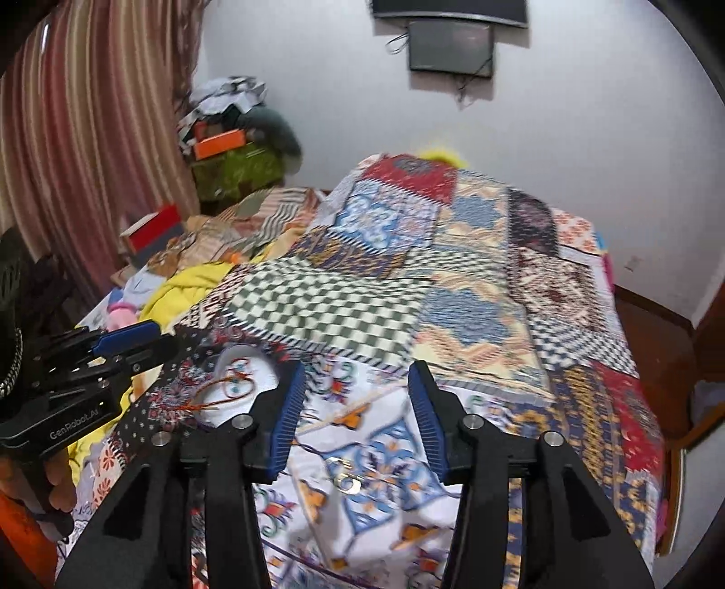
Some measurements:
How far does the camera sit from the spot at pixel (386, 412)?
Roughly 23.9 cm.
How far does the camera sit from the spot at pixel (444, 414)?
Roughly 8.1 cm.
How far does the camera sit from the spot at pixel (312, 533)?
Roughly 16.9 cm.
